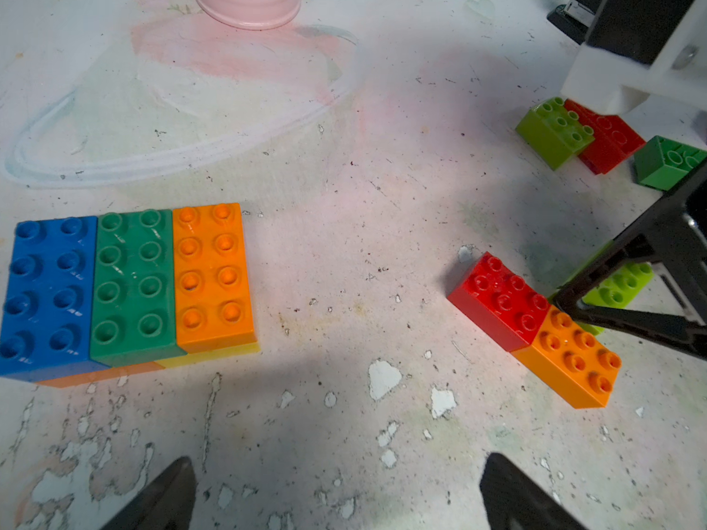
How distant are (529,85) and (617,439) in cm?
27.8

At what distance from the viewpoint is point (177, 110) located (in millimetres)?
220

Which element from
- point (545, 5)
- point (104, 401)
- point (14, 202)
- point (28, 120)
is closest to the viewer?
point (104, 401)

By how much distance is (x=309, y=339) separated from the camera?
173 millimetres

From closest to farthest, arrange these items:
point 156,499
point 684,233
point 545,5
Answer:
point 156,499 → point 684,233 → point 545,5

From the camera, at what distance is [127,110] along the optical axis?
8.36 inches

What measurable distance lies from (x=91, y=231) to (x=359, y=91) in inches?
8.26

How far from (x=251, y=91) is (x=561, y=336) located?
0.852ft

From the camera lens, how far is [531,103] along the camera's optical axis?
0.966ft

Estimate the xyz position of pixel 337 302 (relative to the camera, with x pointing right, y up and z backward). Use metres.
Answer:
(-0.010, -0.022, -0.185)

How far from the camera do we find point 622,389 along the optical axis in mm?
198

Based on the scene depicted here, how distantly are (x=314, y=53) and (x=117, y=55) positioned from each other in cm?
14.8

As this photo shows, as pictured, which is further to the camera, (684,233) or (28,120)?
(28,120)

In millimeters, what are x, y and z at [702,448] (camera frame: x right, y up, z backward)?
(210, -104, -193)

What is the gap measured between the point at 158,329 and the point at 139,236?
0.05 meters

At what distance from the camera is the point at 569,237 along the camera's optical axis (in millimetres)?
240

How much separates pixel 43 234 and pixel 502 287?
0.23 m

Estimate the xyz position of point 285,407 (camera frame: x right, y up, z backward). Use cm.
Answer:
(-3.6, -6.9, -15.7)

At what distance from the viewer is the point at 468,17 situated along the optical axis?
1.089 feet

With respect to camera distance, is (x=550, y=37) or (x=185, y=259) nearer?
(x=185, y=259)

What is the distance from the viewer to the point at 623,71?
12.0cm

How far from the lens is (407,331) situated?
0.609 feet

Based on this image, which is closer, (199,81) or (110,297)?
(110,297)
